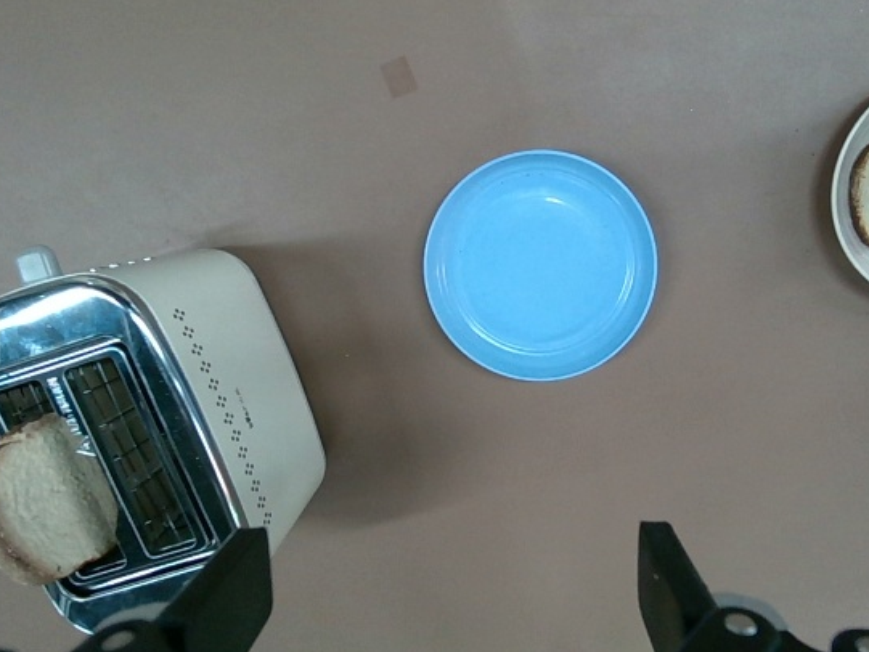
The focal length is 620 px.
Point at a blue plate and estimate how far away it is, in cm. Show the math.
Position in the image: (542, 254)
Opposite edges: (424, 265), (656, 265)
Size in the image = 656 - 424 = 232 px
Real size ≈ 19.8 cm
Distance = focal length × real size / size in the image = 620 × 19.8 / 232 = 52.9 cm
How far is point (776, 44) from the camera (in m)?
0.513
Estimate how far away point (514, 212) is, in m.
0.537
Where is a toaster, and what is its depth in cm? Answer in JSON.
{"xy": [159, 355], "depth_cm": 39.1}
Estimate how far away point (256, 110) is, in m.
0.536
